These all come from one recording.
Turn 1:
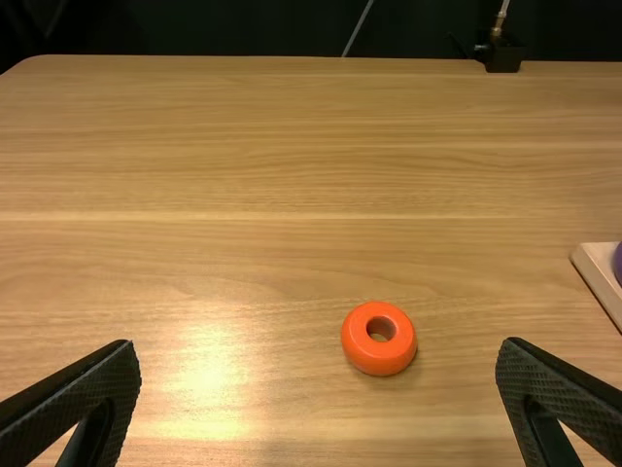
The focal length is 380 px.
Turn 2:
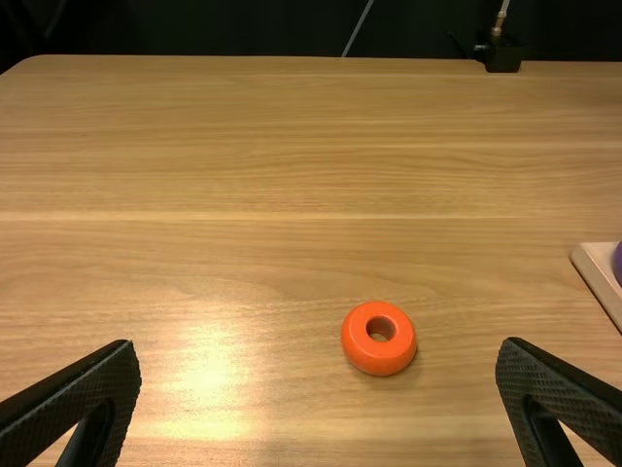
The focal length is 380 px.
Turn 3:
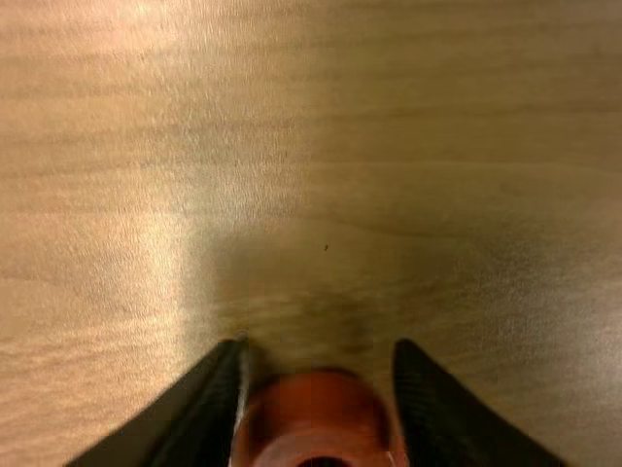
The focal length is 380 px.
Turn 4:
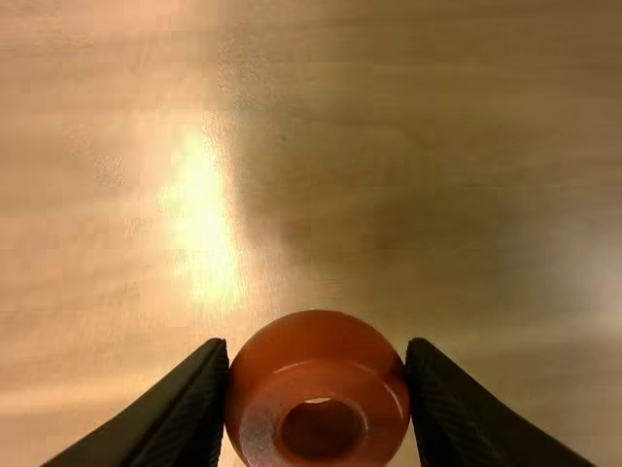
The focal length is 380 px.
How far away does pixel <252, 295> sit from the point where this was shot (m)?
around 0.146 meters
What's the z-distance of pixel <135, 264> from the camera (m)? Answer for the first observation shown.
around 0.271 meters
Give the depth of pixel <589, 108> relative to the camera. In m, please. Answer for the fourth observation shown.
around 0.125 meters
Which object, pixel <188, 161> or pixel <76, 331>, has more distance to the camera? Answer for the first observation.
pixel <188, 161>
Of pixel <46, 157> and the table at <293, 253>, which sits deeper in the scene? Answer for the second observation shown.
pixel <46, 157>
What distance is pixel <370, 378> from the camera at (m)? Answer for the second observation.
around 0.213 meters
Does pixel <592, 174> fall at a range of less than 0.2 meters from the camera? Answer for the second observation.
nope
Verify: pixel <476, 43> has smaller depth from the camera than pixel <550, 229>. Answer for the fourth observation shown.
yep
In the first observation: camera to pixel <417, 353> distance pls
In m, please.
around 0.225 meters
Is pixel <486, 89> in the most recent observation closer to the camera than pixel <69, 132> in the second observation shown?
yep
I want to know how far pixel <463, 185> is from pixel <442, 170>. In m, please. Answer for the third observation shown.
around 0.006 meters
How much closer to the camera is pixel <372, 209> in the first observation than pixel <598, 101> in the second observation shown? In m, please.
0.155 meters
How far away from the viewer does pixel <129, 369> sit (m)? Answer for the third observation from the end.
around 0.078 meters
